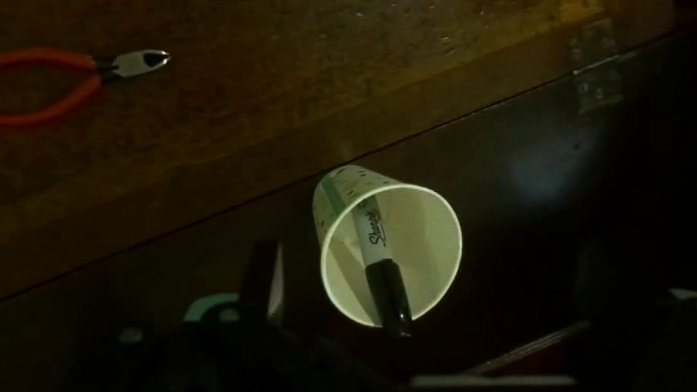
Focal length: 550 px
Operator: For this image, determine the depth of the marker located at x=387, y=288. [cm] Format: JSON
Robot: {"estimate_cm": 33.3}
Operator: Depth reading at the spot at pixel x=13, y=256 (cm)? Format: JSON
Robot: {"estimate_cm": 38.2}
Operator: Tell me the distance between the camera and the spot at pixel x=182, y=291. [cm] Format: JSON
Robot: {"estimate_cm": 41.7}
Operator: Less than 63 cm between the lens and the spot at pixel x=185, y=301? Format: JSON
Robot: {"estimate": true}
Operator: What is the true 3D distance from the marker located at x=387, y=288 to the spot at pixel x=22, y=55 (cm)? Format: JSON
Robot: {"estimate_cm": 27.4}
